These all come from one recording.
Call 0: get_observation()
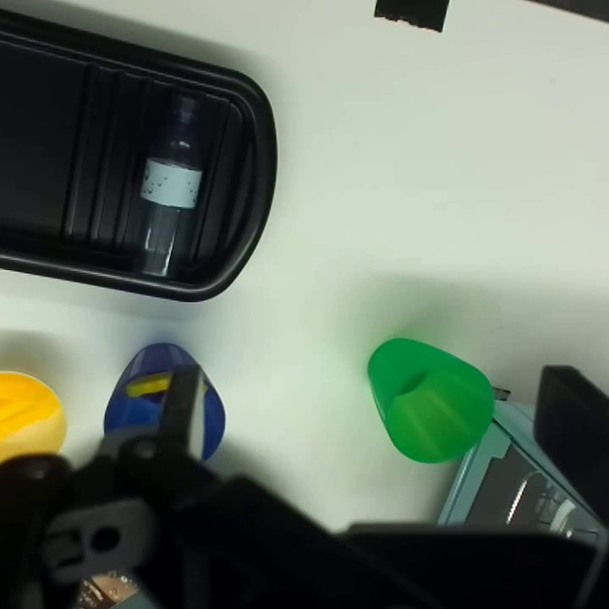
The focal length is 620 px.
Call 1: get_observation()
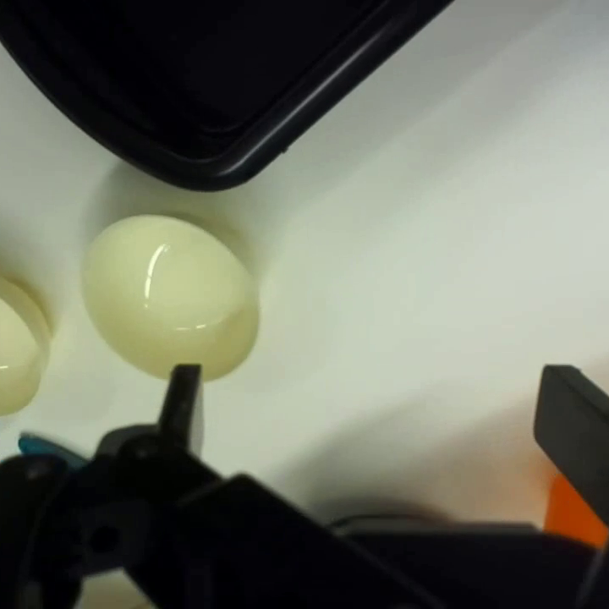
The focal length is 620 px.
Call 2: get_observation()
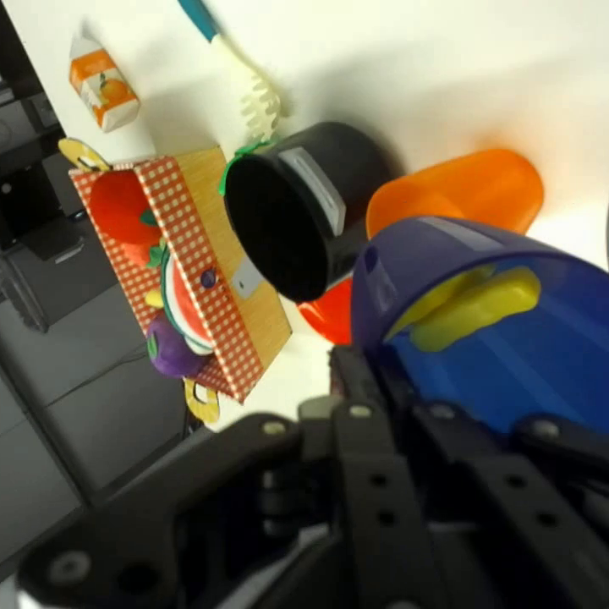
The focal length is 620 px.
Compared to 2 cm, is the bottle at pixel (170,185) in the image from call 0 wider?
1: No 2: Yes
2
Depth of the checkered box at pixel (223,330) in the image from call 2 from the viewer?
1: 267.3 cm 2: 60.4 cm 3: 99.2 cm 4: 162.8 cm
2
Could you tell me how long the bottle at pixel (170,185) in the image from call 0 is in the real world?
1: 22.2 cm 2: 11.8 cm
2
